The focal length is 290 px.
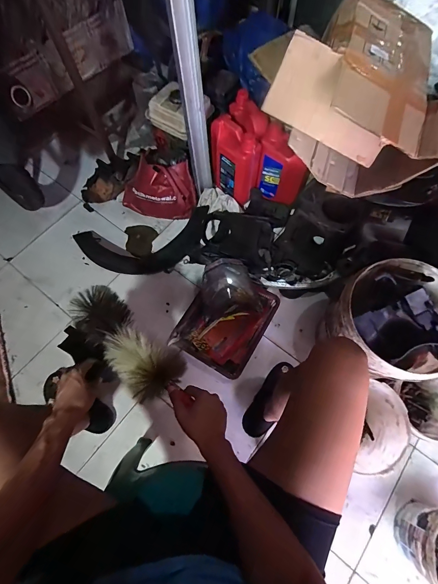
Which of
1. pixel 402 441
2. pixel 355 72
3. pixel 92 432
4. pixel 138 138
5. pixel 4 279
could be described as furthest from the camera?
pixel 138 138

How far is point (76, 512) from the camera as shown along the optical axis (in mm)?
457

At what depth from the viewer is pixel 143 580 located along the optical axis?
0.379 meters

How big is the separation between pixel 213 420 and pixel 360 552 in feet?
2.530

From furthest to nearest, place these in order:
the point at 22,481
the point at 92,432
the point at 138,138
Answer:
the point at 138,138
the point at 92,432
the point at 22,481

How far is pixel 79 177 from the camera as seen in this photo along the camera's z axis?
1.453 meters

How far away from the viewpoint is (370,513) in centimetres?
90.8

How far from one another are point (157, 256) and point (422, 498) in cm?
123.5

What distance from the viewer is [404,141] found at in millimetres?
665

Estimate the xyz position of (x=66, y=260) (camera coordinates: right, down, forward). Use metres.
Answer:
(-0.645, -0.135, 1.231)

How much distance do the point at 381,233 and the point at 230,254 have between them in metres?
0.543

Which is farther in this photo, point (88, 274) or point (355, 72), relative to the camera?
point (88, 274)

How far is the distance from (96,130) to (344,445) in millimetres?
1407

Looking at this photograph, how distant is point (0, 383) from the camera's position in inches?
42.84

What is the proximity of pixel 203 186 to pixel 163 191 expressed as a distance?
22.6cm

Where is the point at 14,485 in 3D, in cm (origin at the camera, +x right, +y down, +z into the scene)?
(-29.2, 27.6, 41.2)

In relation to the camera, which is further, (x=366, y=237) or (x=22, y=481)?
(x=366, y=237)

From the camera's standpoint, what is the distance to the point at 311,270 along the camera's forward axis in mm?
1111

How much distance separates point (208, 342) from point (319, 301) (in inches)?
18.96

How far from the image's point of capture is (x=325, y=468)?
45.0 centimetres

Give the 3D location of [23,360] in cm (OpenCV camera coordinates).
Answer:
(-73.4, 25.7, 108.7)

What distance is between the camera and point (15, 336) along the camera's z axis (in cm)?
112.6
